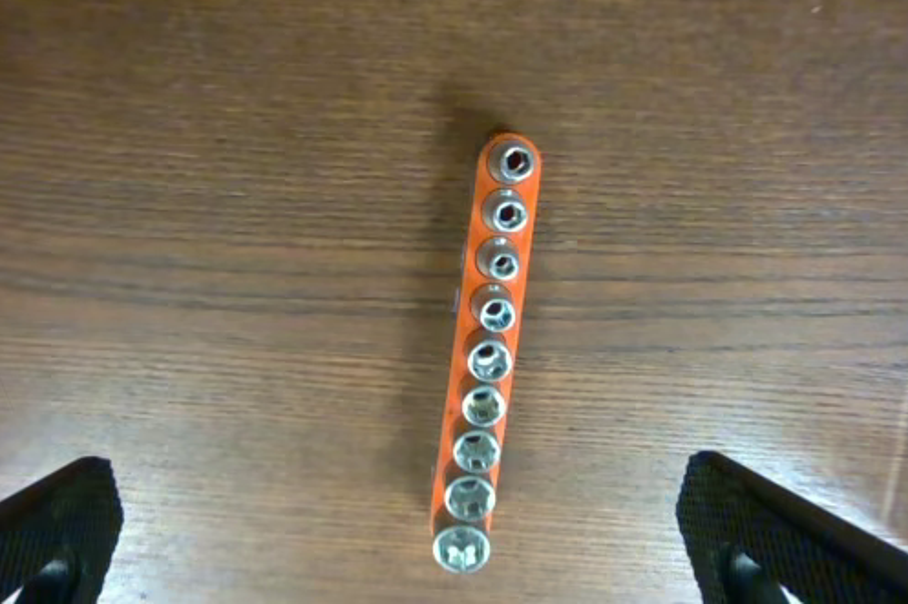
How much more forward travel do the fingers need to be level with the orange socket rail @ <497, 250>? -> About 65 millimeters.
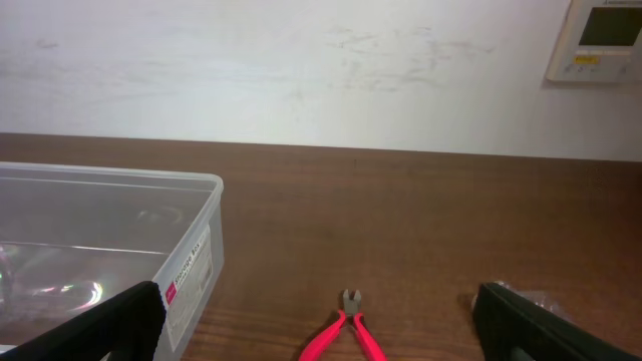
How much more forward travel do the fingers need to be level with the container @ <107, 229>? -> About 218 millimeters.
